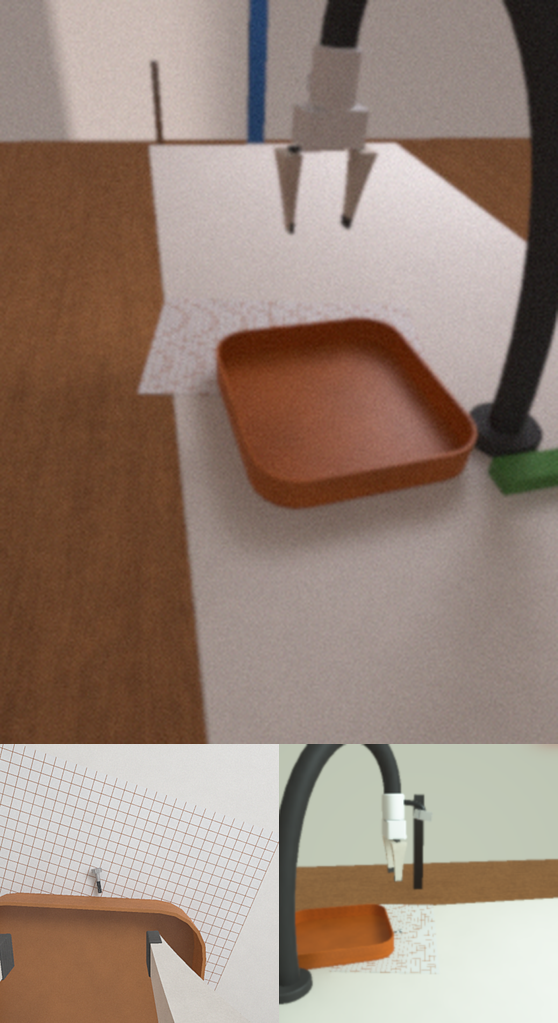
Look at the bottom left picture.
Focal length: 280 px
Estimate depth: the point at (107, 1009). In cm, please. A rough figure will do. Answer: 37 cm
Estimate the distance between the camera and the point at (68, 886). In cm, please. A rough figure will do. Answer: 34 cm
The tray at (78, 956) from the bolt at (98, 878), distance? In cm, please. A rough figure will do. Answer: 10 cm
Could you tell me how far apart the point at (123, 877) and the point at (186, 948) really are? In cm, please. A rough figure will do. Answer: 12 cm
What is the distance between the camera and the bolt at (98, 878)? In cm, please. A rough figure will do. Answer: 33 cm
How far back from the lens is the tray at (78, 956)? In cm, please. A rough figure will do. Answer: 35 cm
